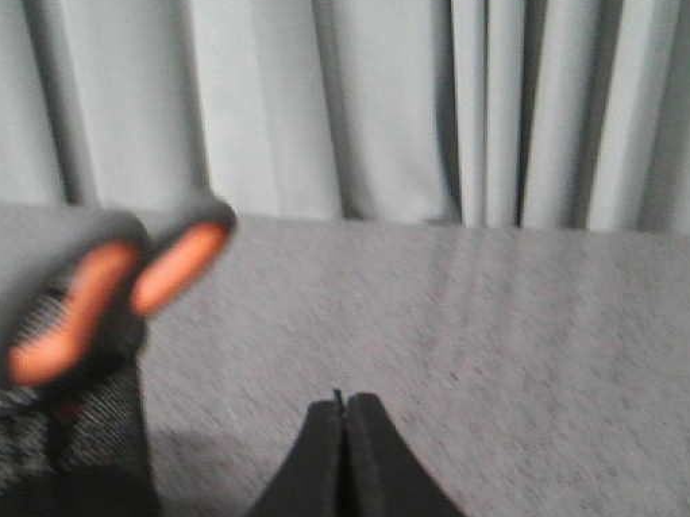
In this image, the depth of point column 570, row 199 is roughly twenty-five inches.
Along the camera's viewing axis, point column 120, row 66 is twenty-four inches out.
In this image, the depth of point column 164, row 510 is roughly eleven inches.
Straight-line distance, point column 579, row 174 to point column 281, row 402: sixteen inches.
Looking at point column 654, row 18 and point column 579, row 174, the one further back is point column 579, row 174.
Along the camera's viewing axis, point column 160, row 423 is fourteen inches out.
